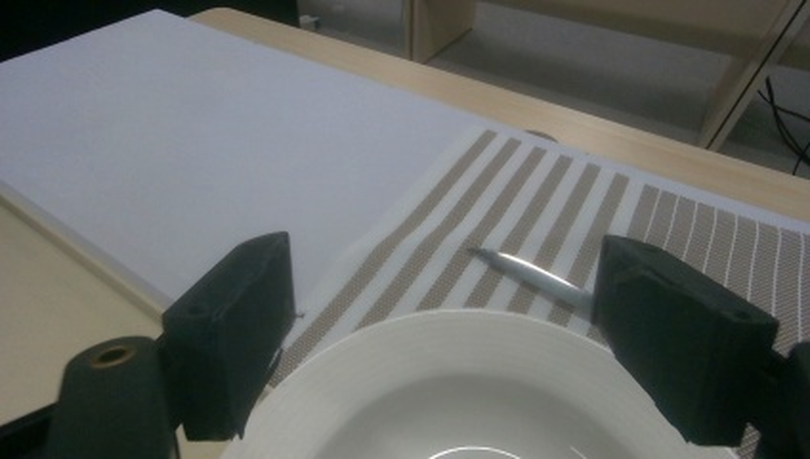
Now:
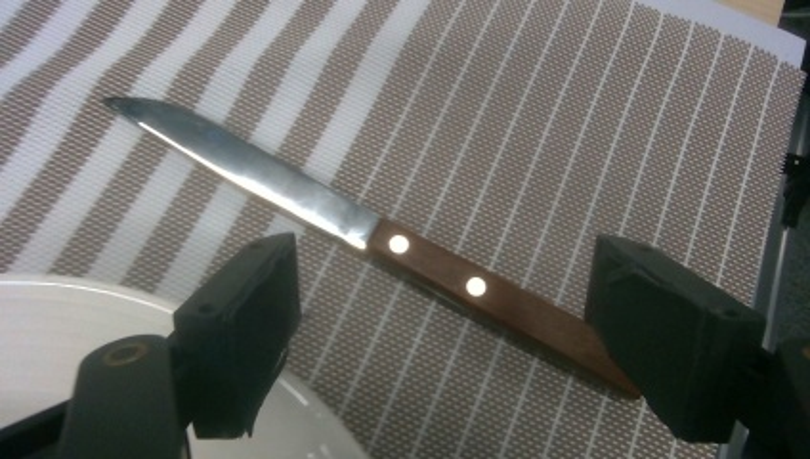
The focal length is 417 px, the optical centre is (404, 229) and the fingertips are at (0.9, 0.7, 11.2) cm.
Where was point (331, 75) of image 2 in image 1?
[588, 246]
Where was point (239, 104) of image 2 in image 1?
[540, 256]
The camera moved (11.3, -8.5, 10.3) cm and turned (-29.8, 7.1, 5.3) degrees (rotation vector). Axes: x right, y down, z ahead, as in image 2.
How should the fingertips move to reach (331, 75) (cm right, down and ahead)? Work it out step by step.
Same point in image 1: (588, 246)
Lens distortion: small
Without the rotation = (588, 246) rotated by (29.8, -7.1, -5.3) degrees = (538, 0)
Disparity in x = 538 − 331 = 207 px
Pixels from centre = 538 − 404 = 134 px
Depth = (focal length × move right − pixels from centre × move ahead) / disparity = (417 × 11.3 − 134 × 10.3) / 207 = (4712.1 − 1380.2) / 207 = 3331.9 / 207 = 16.1 cm
Right of the camera = (x − centre x) × depth / focal length = (331 − 404) × 16.1 / 417 = -2.8 cm
Down from the camera = (y − centre y) × depth / focal length = (75 − 229) × 16.1 / 417 = -5.9 cm
Offset = (right, down, depth) − fingertips = (-2.8, -5.9, 16.1) − (0.9, 0.7, 11.2) = (-3.7, -6.6, 4.9) cm
Is that point where the fingertips would close? no
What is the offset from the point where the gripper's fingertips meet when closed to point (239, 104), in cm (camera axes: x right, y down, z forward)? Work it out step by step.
Same point in image 1: (540, 256)
Lens distortion: small
Without the rotation = (540, 256) rotated by (29.8, -7.1, -5.3) degrees = (487, 16)
Disparity in x = 487 − 239 = 248 px
Pixels from centre = 487 − 404 = 83 px
Depth = (focal length × move right − pixels from centre × move ahead) / disparity = (417 × 11.3 − 83 × 10.3) / 248 = (4712.1 − 854.9) / 248 = 3857.2 / 248 = 15.6 cm
Right of the camera = (x − centre x) × depth / focal length = (239 − 404) × 15.6 / 417 = -6.2 cm
Down from the camera = (y − centre y) × depth / focal length = (104 − 229) × 15.6 / 417 = -4.7 cm
Offset = (right, down, depth) − fingertips = (-6.2, -4.7, 15.6) − (0.9, 0.7, 11.2) = (-7.1, -5.4, 4.4) cm
Is that point where the fingertips would close? no
